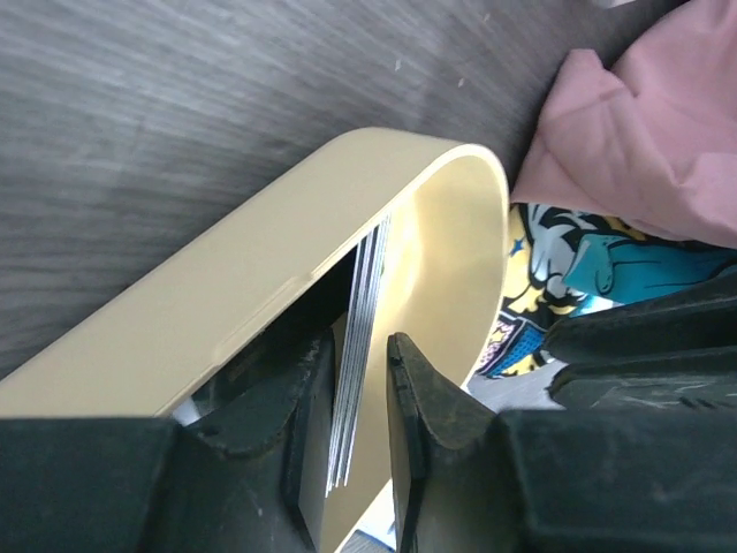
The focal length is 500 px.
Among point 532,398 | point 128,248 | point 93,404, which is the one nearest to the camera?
point 93,404

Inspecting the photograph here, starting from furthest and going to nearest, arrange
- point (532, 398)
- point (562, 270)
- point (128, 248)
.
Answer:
point (532, 398) → point (562, 270) → point (128, 248)

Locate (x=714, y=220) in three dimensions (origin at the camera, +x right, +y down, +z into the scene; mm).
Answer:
(133, -21, 190)

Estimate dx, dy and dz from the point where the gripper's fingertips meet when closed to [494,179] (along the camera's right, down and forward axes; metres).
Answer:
(0.042, -0.049, 0.004)

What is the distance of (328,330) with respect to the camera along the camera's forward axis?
141mm

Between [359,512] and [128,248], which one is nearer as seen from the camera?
[128,248]

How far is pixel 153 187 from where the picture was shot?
0.378 feet

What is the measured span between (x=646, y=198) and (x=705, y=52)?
0.161 meters

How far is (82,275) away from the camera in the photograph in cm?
10.9

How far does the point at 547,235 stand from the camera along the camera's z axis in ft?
0.938

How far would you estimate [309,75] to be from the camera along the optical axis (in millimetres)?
139

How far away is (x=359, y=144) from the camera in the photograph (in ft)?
0.450

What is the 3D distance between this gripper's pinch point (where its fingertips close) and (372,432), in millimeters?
46

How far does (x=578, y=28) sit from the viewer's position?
0.873 ft

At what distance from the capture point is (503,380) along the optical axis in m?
0.383

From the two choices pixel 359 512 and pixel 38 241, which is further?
pixel 359 512

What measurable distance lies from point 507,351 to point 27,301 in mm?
269

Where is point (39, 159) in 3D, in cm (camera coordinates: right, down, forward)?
(-6.4, -2.3, 9.5)

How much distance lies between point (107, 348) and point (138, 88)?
5.5 centimetres

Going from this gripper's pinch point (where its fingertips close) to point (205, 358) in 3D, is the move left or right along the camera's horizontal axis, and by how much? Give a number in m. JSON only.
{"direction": "left", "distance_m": 0.027}

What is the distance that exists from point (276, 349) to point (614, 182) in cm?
15.8

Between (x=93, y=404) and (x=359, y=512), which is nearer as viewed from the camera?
(x=93, y=404)

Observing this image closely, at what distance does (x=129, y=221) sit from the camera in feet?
0.372

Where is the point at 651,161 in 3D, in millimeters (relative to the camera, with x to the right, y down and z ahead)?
(112, -45, 196)

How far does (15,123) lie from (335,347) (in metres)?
0.089

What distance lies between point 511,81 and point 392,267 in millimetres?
111

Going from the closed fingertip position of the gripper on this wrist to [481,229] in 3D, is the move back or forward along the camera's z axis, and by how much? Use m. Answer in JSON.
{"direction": "forward", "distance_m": 0.032}
